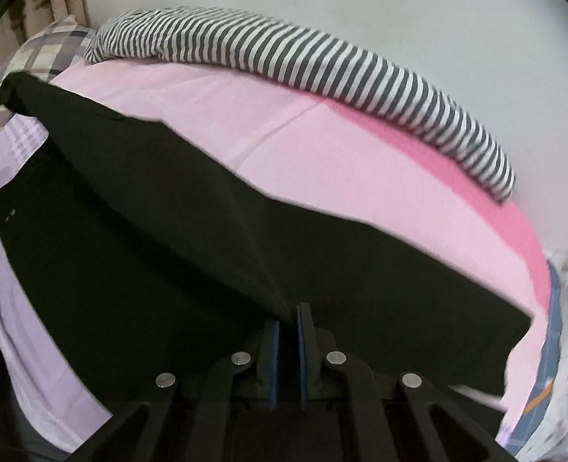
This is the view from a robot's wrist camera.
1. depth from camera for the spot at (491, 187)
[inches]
11.5 in.
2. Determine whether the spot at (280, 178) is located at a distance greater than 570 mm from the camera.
No.
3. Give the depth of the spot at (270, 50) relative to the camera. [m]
0.296 m.
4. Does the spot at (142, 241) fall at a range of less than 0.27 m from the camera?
Yes.
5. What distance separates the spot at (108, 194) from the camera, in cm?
15.3 cm.
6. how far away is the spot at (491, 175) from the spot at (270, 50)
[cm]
39.2 cm.
